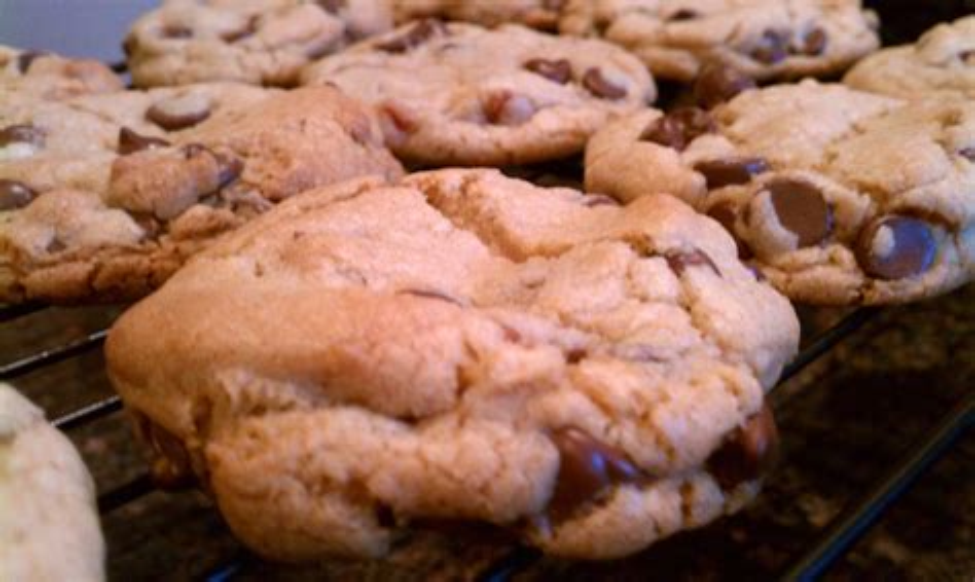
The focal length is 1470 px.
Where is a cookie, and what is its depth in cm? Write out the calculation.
Location: (459, 367)
Edge pixels: (114, 373), (792, 354)
Span in the image = √((792 - 114)² + (373 - 354)²) = 678 px
Actual span ≈ 7.5 cm
Depth = focal length · actual span / span in the image = 1470 · 7.5 / 678 = 16.3 cm
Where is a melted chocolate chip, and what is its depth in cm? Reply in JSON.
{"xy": [587, 469], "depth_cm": 15.5}
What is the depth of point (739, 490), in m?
0.165
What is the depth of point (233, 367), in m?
0.163
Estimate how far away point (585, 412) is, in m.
0.158
